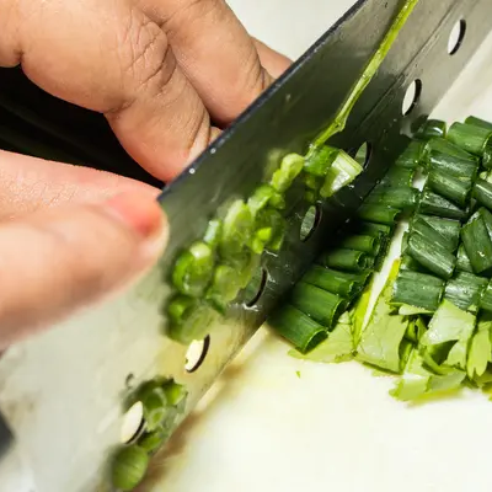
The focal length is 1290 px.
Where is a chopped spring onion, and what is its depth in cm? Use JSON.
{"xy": [336, 281], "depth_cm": 29.7}
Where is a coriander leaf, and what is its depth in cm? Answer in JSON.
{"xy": [383, 338], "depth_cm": 28.8}
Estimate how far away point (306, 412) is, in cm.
28.5
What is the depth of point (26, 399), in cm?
23.1
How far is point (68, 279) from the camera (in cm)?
20.8
